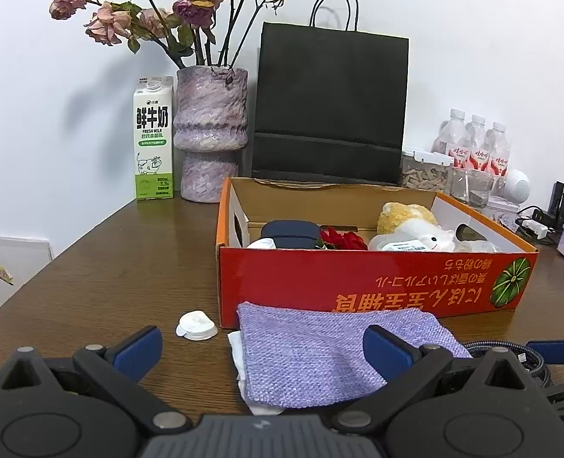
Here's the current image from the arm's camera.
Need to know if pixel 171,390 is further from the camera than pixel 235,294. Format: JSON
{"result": false}

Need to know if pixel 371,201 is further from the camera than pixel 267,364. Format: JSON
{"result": true}

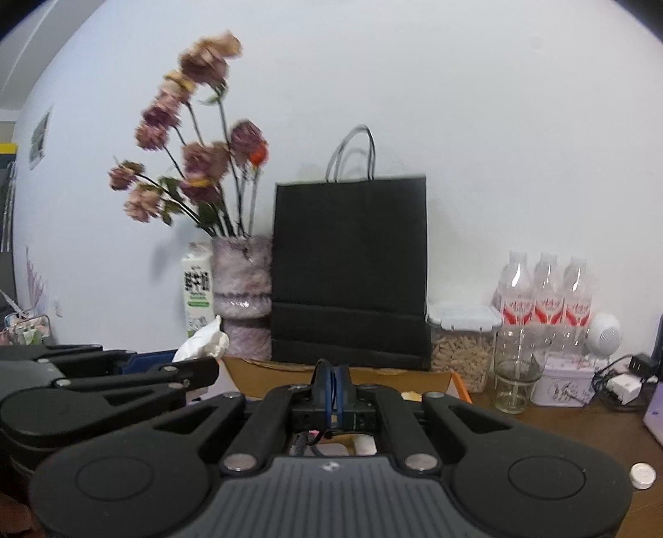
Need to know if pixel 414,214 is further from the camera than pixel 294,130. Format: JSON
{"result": false}

